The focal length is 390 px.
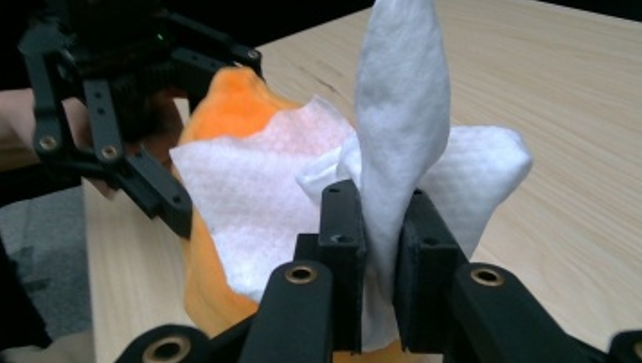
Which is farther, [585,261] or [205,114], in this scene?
[585,261]

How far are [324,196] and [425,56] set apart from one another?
0.127 ft

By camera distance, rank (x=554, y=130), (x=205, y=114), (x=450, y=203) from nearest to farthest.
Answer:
(x=450, y=203) → (x=205, y=114) → (x=554, y=130)

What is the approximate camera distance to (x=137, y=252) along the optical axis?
289mm

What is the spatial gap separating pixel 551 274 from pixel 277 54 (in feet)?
1.40

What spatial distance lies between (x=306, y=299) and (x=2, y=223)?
6.284 feet

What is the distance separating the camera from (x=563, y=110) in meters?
0.33

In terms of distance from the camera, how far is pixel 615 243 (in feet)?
0.73

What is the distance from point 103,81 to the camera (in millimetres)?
179

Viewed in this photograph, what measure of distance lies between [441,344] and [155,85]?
184mm

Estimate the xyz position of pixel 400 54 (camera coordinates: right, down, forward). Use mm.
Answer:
(15, -24, 73)

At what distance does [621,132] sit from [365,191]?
309 millimetres

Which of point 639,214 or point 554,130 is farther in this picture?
point 554,130

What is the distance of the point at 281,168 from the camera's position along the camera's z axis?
0.394ft

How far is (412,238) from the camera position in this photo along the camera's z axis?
78 mm

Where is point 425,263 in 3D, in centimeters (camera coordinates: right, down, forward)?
(2.0, 1.5, 7.3)

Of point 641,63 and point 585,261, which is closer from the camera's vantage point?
point 585,261

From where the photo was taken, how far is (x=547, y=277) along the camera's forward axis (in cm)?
21.5

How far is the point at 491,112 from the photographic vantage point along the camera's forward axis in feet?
1.13

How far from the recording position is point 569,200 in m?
0.26

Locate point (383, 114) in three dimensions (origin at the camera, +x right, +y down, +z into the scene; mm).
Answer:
(13, -14, 79)

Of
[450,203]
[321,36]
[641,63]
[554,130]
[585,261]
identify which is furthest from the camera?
[321,36]

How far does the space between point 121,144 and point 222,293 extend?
8.1 cm
